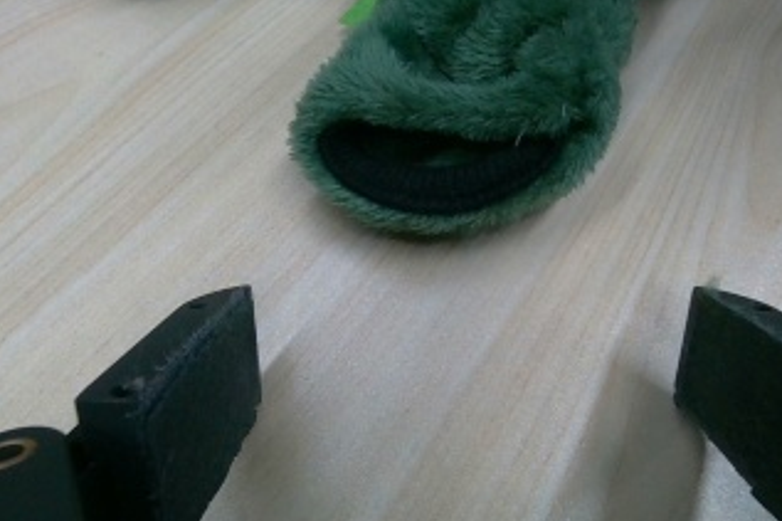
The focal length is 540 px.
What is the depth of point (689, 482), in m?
0.096
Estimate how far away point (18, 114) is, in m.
0.138
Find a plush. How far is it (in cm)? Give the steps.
Pixel: (455, 117)
Edges: (297, 111), (617, 111)
Apparent size = 617 - 297 = 320 px
Real size ~ 6.6 cm
Depth = focal length * real size / apparent size = 540 * 6.6 / 320 = 11.1 cm
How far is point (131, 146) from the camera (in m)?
0.133
